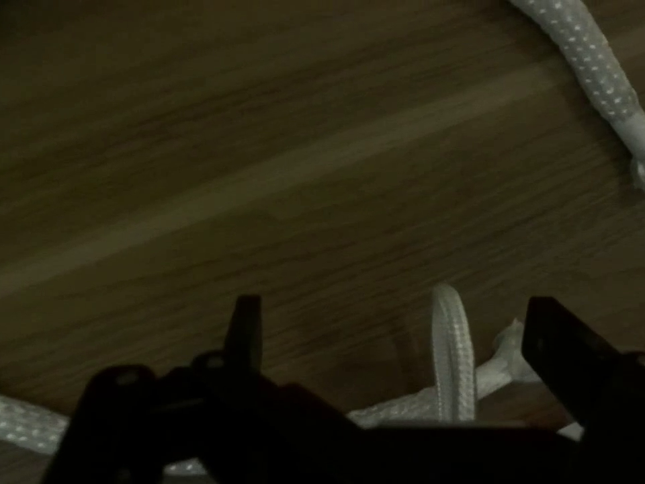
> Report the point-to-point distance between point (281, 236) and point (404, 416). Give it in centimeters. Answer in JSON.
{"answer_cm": 9.2}
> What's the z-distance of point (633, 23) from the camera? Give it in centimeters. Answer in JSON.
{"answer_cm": 19.9}
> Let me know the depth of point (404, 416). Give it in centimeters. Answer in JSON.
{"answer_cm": 20.5}
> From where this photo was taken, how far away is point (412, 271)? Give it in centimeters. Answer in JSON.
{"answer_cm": 20.0}
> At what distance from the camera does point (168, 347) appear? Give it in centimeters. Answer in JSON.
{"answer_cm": 18.3}
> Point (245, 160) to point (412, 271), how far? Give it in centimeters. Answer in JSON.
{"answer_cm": 8.0}
